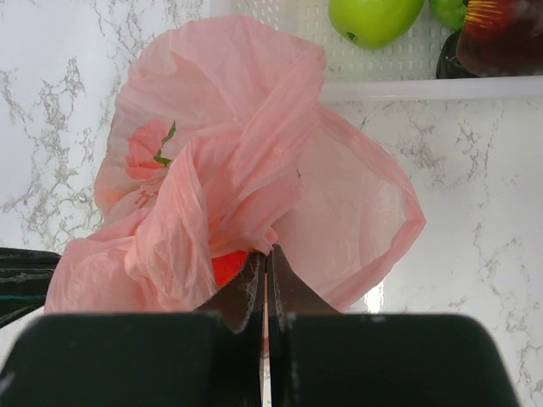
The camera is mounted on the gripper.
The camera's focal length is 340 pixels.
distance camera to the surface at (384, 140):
333mm.
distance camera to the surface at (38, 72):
427mm.
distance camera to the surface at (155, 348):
32mm.
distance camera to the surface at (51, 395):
29mm.
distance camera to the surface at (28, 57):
432mm.
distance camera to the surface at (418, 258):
319mm.
